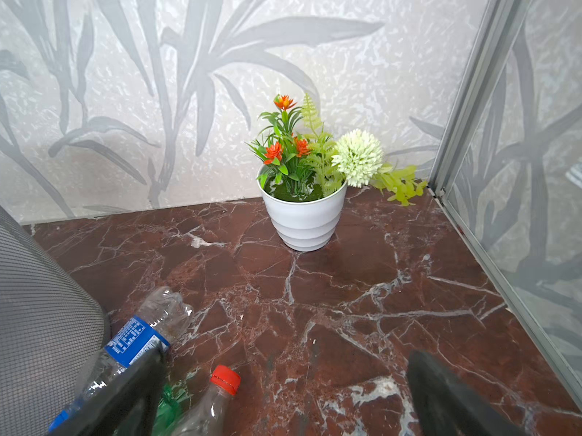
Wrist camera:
Question: in the photo, which way should the gripper shift sideways to get out of the way of the bin at <18, 321>?
Answer: right

Question: Would shifting the red-capped bottle at <207, 403> to the right be the way to align it with the stationary gripper? True or false?
Answer: true

Question: What is the depth of the bin at <18, 321> relative to the white flower pot at <304, 219>, as seen from the camera: closer or farther?
Answer: closer

Question: moving the gripper 0.3 meters forward: do the fingertips end up past the blue-labelled bottle at <139, 340>? True or false?
Answer: true

Question: I need the red-capped bottle at <207, 403> at the white flower pot at <304, 219>. Do I move it left or right in the picture?
Answer: right

